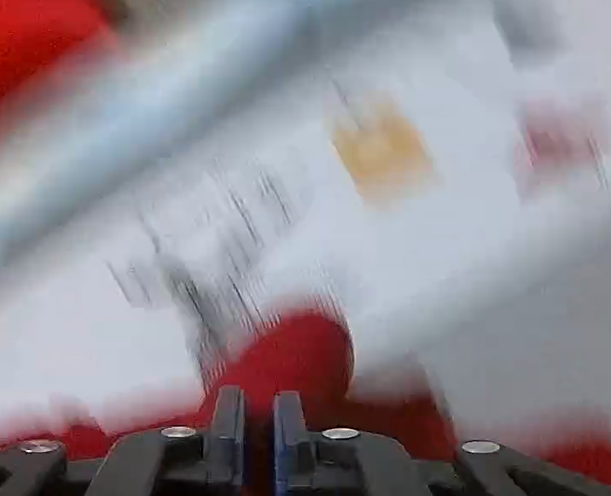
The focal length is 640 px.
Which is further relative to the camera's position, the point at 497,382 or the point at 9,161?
the point at 9,161

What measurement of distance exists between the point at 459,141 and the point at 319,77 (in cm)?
23.0

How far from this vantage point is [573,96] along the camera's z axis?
0.405 meters

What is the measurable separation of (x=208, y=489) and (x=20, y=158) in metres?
0.869

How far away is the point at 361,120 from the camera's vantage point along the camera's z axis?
51.5 centimetres

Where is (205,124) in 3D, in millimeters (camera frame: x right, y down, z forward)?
(-106, -132, 666)

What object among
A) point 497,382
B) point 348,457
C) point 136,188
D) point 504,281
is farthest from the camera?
point 136,188

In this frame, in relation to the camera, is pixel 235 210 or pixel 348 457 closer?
pixel 348 457

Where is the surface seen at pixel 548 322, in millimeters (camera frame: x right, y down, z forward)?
(117, 35, 291)

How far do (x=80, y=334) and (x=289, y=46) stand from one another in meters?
0.395

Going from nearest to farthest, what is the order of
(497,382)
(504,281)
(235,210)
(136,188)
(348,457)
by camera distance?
(348,457) → (497,382) → (504,281) → (235,210) → (136,188)

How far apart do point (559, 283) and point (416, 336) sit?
0.079 metres

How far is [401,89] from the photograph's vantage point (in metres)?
0.523

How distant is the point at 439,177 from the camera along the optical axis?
0.412 m

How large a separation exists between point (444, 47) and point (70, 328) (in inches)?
15.91

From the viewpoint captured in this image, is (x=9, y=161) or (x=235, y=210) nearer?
(x=235, y=210)

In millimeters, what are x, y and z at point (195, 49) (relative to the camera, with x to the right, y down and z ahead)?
(-144, -266, 818)

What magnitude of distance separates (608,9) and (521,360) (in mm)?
344

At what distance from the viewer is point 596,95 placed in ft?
1.294

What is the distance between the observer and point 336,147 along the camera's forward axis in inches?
19.74

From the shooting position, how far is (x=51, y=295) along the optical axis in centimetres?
56.0

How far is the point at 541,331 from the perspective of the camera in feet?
0.947

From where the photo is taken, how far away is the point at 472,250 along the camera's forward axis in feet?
1.150
